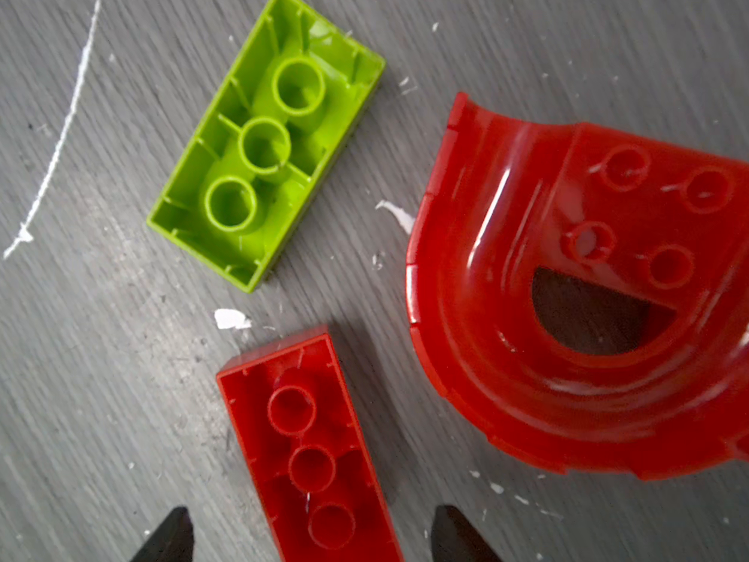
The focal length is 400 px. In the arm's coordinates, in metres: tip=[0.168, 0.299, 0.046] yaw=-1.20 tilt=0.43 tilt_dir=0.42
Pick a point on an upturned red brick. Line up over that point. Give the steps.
Upturned red brick: at (314, 475)
Going straight down, the gripper lands at: (327, 498)
Gap right in the picture ≈ -0.003 m
Gap up in the picture ≈ 0.006 m
Picture right, in the arm's axes = (cos(yaw), sin(yaw)) = (cos(-1.20), sin(-1.20)) = (0.362, -0.932)
Picture up, in the arm's axes = (-sin(yaw), cos(yaw)) = (0.932, 0.362)
Move = gap right × picture right + gap up × picture up = -0.003 × (0.362, -0.932) + 0.006 × (0.932, 0.362) = (0.005, 0.005) m
New position = tip + move = (0.168, 0.299) + (0.005, 0.005) = (0.173, 0.304) m
Distance to move = √(0.005² + 0.005²) = 0.007 m
Lined up already (within 0.02 m)? 0.007 < 0.02, so yes
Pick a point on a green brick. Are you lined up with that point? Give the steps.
Green brick: at (263, 138)
Going straight down, the gripper lands at: (327, 498)
Gap right in the picture ≈ -0.017 m
Gap up in the picture ≈ 0.088 m
Picture right, in the arm's axes = (cos(yaw), sin(yaw)) = (cos(-1.20), sin(-1.20)) = (0.362, -0.932)
Picture up, in the arm's axes = (-sin(yaw), cos(yaw)) = (0.932, 0.362)
Move = gap right × picture right + gap up × picture up = -0.017 × (0.362, -0.932) + 0.088 × (0.932, 0.362) = (0.076, 0.048) m
New position = tip + move = (0.168, 0.299) + (0.076, 0.048) = (0.244, 0.347) m
Distance to move = √(0.076² + 0.048²) = 0.090 m
Lined up (within 0.02 m)? 0.090 ≥ 0.02, so no
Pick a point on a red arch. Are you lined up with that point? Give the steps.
Red arch: at (606, 307)
Going straight down, the gripper lands at: (327, 498)
Gap right in the picture ≈ 0.085 m
Gap up in the picture ≈ 0.047 m
Picture right, in the arm's axes = (cos(yaw), sin(yaw)) = (cos(-1.20), sin(-1.20)) = (0.362, -0.932)
Picture up, in the arm's axes = (-sin(yaw), cos(yaw)) = (0.932, 0.362)
Move = gap right × picture right + gap up × picture up = 0.085 × (0.362, -0.932) + 0.047 × (0.932, 0.362) = (0.075, -0.062) m
New position = tip + move = (0.168, 0.299) + (0.075, -0.062) = (0.243, 0.237) m
Distance to move = √(0.075² + (-0.062)²) = 0.097 m
Lined up (within 0.02 m)? 0.097 ≥ 0.02, so no
